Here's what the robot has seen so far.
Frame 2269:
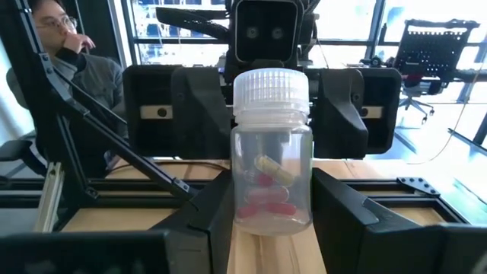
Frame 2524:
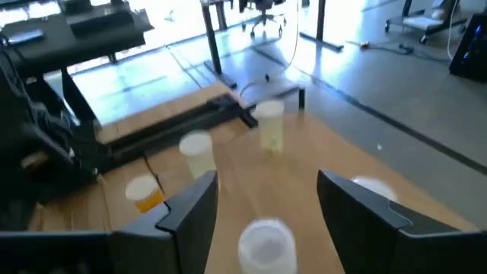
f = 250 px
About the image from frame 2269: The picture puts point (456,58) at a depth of 1.97 metres.
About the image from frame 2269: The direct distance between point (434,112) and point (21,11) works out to 4.14 metres.
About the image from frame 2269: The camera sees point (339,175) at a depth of 0.60 metres.
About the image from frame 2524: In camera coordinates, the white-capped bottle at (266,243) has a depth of 0.14 metres.
